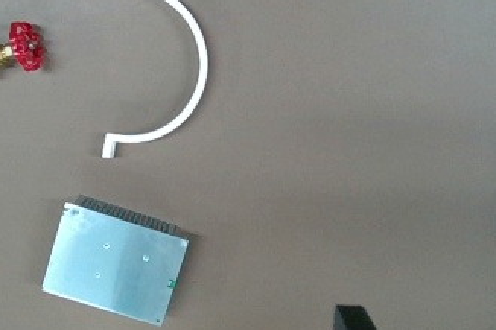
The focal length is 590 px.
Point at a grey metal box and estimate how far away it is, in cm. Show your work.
Position in the image: (116, 265)
Opposite edges: (53, 240), (178, 279)
Span in pixels = √((178 − 53)² + (279 − 240)²) = 131 px
True span ≈ 13.2 cm
Distance = focal length × true span / span in pixels = 590 × 13.2 / 131 = 59.5 cm
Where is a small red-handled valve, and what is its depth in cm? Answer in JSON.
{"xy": [8, 52], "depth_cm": 58.3}
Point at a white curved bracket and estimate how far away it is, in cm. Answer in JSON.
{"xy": [203, 57], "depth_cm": 58.7}
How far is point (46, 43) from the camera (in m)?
0.607
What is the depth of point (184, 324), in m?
0.642
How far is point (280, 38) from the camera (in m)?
0.602
